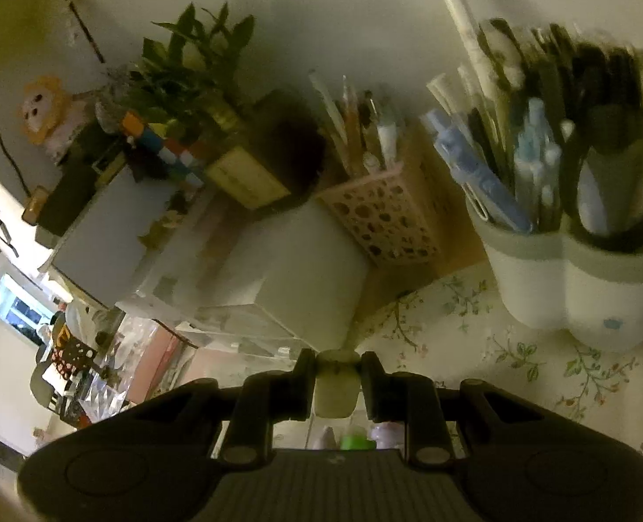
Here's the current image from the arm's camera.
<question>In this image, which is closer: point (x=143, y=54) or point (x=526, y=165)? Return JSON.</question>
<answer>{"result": "point (x=526, y=165)"}</answer>
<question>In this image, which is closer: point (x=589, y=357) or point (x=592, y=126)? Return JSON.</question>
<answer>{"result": "point (x=592, y=126)"}</answer>
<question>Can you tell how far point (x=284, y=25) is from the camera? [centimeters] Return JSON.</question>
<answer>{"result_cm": 19.6}</answer>
